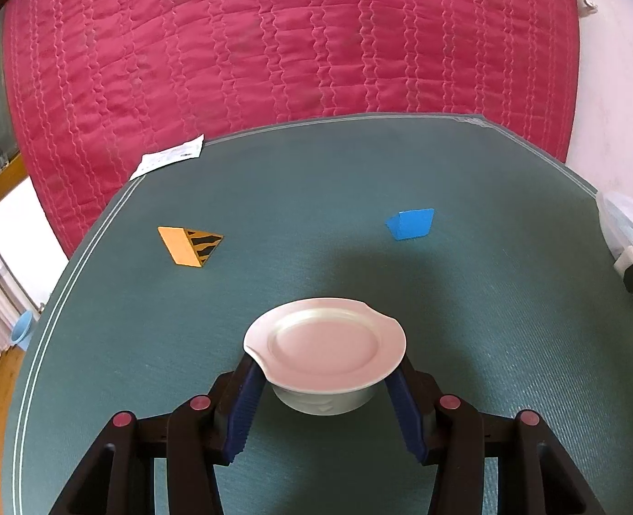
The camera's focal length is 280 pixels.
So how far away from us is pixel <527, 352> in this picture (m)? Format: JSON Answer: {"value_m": 0.128}
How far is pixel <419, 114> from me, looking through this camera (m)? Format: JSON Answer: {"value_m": 0.525}
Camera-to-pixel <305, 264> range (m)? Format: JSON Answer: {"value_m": 0.207}
